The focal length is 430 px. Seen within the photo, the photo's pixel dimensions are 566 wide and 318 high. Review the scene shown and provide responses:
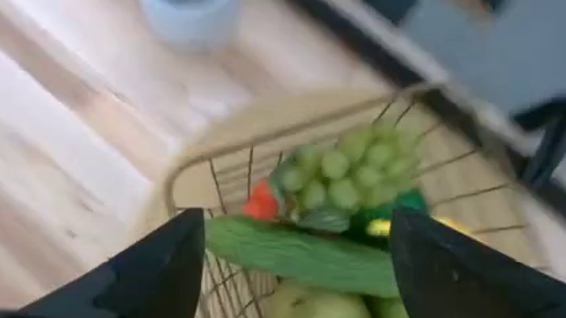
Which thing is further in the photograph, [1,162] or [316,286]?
[1,162]

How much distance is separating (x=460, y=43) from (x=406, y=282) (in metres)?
0.415

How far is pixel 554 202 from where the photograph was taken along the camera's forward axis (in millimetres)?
421

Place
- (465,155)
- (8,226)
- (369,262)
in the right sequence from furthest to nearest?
(465,155), (8,226), (369,262)

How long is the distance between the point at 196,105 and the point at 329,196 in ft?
0.543

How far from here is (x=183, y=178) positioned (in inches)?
15.37

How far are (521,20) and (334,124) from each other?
0.239 meters

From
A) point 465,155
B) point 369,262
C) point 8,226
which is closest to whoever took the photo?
point 369,262

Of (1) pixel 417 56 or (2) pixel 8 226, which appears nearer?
(2) pixel 8 226

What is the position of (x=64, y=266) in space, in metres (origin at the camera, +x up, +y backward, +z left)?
(-0.093, -0.361, 0.189)

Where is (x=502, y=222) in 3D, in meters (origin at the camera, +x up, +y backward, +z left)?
(-0.061, -0.423, -0.208)

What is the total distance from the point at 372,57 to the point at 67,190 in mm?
317

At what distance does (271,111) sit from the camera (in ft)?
1.361

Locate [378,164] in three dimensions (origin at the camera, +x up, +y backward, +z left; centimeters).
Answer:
(-0.4, -32.7, -7.1)

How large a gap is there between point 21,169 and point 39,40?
4.94 inches

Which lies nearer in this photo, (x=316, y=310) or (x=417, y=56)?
(x=316, y=310)

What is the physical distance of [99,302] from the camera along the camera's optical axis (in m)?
0.059

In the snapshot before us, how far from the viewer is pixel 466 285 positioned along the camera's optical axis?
75 mm

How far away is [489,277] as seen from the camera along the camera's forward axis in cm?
7.0

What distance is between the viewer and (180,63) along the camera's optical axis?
41.2 cm

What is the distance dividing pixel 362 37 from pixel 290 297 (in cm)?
26.0

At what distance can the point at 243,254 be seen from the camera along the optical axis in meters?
0.298

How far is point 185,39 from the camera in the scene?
41.0cm
